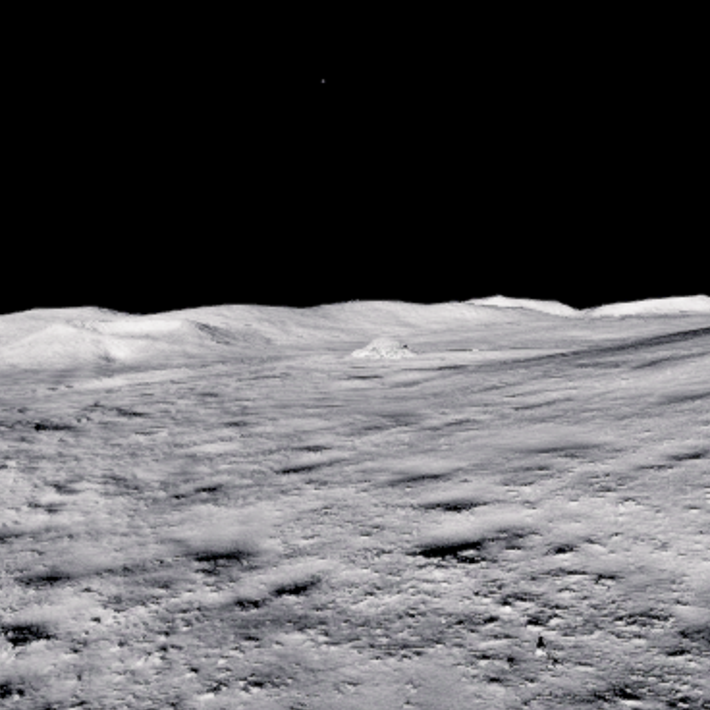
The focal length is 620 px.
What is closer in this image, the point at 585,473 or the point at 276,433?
the point at 585,473

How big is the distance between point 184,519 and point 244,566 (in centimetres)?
214

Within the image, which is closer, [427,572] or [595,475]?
[427,572]

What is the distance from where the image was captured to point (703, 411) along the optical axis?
8162mm

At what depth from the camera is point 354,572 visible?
16.6 ft

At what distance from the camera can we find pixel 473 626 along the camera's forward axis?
4028mm

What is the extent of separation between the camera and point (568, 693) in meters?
3.15

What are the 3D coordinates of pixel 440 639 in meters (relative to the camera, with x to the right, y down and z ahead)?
(0.54, 1.84, 3.87)

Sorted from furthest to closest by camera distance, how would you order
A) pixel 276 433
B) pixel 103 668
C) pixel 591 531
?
pixel 276 433
pixel 591 531
pixel 103 668

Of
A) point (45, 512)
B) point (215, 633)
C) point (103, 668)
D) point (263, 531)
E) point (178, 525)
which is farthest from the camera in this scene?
point (45, 512)

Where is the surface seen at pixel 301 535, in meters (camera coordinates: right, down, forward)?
(-0.55, 1.87, 6.13)

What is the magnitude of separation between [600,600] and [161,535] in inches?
188

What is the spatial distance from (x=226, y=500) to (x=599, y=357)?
29.6 ft

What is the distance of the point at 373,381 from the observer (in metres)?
17.4

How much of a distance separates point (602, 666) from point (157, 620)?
3.23 metres

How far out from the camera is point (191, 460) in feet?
34.0

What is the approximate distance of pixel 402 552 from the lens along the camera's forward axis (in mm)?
5313

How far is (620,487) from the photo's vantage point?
6.04m

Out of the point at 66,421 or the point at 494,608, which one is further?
the point at 66,421

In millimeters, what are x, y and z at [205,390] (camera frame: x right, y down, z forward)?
(-5103, 1289, 20371)

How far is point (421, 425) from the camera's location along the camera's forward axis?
1050 centimetres

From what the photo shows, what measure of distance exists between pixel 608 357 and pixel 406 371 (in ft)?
20.5

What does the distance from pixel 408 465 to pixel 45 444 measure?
8.48m
